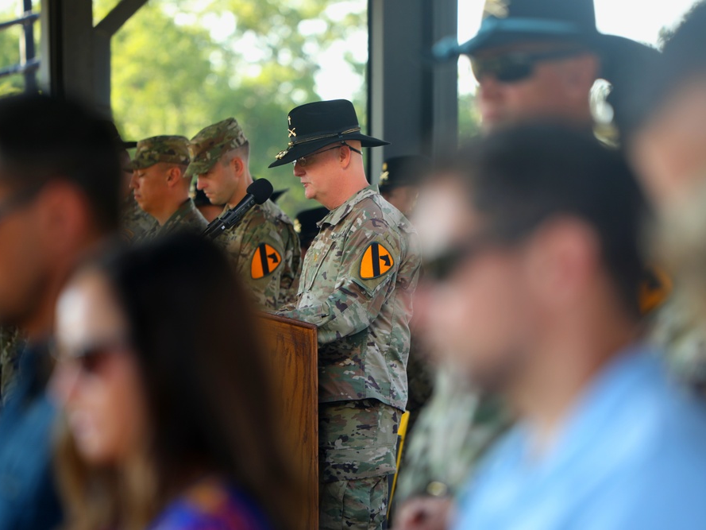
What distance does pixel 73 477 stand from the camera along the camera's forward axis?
2.81 metres

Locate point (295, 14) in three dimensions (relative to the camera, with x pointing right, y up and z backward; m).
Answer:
(-0.91, 3.99, -31.15)

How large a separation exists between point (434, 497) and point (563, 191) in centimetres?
98

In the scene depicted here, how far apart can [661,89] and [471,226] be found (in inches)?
10.8

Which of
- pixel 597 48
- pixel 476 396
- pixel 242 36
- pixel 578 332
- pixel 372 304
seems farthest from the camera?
pixel 242 36

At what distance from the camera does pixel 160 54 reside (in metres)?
33.3

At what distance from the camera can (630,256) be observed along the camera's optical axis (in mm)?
2265

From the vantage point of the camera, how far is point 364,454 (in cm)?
681

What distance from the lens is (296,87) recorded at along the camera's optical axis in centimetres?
3157

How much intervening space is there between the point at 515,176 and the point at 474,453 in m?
0.77

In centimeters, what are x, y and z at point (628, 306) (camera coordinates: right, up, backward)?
(32, -5, -227)

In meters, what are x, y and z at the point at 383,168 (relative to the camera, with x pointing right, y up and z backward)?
(0.17, 0.53, -10.59)

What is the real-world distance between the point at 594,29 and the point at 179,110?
30.2 m

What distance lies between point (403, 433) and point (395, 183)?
2566 mm

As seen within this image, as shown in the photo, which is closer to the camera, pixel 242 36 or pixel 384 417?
pixel 384 417

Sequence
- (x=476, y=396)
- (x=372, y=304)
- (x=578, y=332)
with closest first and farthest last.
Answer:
1. (x=578, y=332)
2. (x=476, y=396)
3. (x=372, y=304)

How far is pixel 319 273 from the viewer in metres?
7.09

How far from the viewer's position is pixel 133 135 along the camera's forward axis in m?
33.9

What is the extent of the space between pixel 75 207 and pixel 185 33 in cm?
2941

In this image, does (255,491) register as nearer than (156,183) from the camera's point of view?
Yes

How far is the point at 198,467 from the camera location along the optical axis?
242 cm

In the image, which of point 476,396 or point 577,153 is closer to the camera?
point 577,153

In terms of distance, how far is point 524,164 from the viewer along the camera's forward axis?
2286 mm
